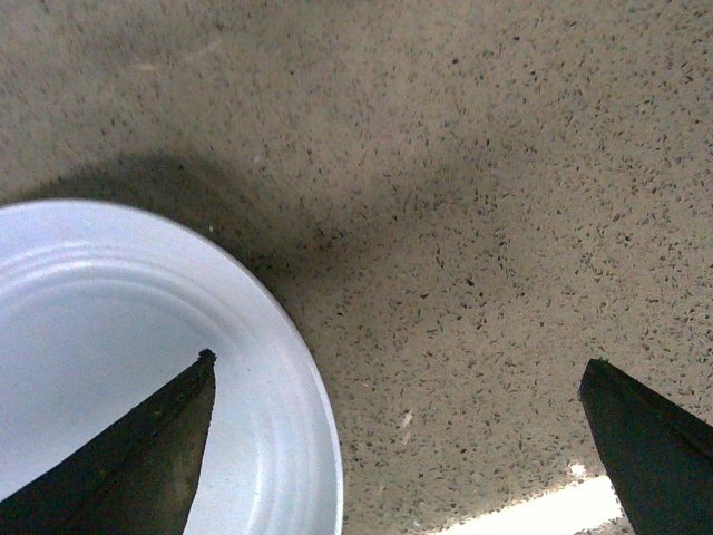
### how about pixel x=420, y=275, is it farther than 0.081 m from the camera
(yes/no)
yes

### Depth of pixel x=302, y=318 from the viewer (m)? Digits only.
0.193

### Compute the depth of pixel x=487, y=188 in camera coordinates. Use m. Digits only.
0.196

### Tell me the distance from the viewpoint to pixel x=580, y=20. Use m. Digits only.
0.201

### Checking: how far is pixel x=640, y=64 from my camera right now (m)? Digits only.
0.198

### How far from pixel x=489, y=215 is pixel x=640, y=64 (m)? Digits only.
0.098

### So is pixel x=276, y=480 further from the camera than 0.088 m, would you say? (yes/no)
yes

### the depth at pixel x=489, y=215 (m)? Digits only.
0.195

